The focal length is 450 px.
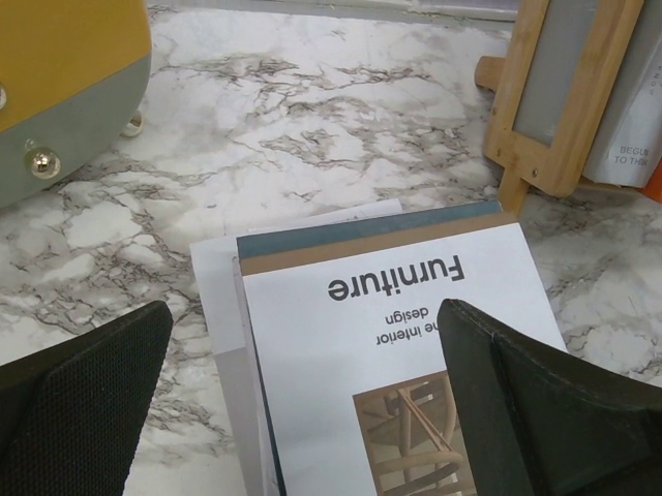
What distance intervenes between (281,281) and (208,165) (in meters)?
0.229

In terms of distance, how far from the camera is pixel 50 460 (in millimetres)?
82

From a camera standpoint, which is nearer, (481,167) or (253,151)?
(253,151)

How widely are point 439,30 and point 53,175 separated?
42.3 cm

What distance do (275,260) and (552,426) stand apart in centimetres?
16.1

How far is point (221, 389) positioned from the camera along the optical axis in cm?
34.5

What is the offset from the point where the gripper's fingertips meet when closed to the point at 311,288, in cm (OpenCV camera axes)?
(0.0, 0.0, 7.2)

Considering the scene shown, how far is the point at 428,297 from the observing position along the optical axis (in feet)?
0.756

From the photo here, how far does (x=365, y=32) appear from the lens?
49.5 cm

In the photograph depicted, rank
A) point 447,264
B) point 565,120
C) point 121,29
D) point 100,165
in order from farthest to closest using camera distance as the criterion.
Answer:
point 100,165 > point 565,120 > point 121,29 > point 447,264

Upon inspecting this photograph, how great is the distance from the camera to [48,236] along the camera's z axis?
1.201 feet

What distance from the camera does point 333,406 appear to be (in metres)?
0.207

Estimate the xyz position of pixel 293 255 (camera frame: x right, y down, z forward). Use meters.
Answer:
(-0.019, 0.004, 0.225)

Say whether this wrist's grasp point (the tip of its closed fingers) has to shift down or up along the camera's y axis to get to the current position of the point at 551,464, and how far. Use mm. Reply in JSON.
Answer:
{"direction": "down", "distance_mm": 18}

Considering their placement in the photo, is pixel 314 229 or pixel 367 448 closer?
pixel 367 448

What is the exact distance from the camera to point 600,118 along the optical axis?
30.0 centimetres

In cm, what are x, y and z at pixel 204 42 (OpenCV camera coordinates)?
(-13.0, -21.0, 45.7)

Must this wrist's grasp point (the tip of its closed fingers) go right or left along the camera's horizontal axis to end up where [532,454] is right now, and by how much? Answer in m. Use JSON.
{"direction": "right", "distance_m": 0.048}

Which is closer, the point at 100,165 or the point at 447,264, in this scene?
the point at 447,264

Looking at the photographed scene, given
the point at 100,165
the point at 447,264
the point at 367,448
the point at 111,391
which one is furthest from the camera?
the point at 100,165

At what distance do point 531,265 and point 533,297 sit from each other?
0.018m

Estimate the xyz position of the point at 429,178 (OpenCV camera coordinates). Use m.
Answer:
(0.096, -0.068, 0.440)

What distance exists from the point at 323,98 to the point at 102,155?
8.48 inches

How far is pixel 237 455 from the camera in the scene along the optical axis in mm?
331

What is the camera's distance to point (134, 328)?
11.9 centimetres

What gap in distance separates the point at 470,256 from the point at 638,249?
311 mm

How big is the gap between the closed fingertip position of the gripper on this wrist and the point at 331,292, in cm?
7.4
